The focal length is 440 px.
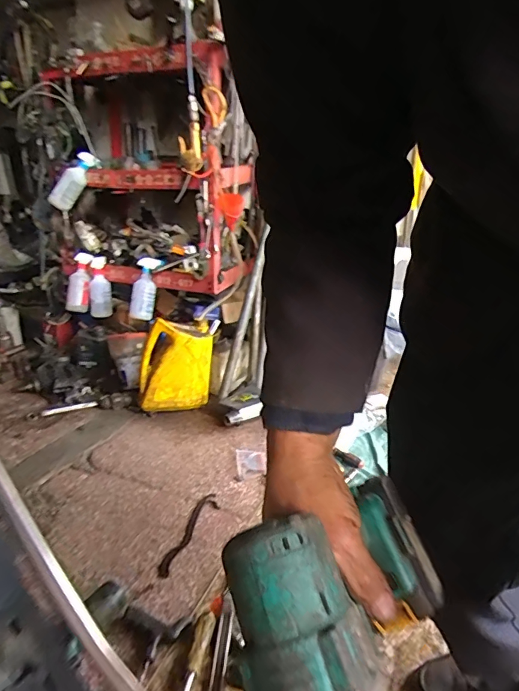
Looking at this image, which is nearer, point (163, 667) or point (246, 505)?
point (163, 667)

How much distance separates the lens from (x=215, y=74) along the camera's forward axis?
1.339 metres

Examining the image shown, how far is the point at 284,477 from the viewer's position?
28.6 centimetres

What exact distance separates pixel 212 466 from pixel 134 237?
1011 mm

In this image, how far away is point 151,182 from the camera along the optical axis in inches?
60.79

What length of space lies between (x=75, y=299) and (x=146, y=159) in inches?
27.03

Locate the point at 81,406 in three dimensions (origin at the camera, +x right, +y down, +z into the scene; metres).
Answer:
(-0.615, 0.213, 1.534)

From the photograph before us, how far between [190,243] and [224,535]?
1.258 m

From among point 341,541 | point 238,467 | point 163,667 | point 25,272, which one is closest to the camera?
point 341,541

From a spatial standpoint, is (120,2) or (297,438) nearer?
(297,438)

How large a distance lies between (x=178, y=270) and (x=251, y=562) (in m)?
1.459

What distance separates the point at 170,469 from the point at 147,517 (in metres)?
0.192

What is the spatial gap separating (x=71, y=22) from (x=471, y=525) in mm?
2429

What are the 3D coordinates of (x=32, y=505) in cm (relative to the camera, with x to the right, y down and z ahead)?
(-54.4, 38.3, 105.9)

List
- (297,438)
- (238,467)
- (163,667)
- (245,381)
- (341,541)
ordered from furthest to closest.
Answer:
(245,381), (238,467), (163,667), (297,438), (341,541)

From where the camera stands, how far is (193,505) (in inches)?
42.26

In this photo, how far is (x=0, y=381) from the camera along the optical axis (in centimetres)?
173.4

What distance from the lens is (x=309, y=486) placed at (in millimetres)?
276

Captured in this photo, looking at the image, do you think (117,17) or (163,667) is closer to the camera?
(163,667)

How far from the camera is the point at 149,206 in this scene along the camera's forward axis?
1977mm

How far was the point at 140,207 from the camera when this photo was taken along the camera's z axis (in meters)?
2.032

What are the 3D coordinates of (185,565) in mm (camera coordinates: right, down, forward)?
(-149, 445, 895)

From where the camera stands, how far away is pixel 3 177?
7.405 ft
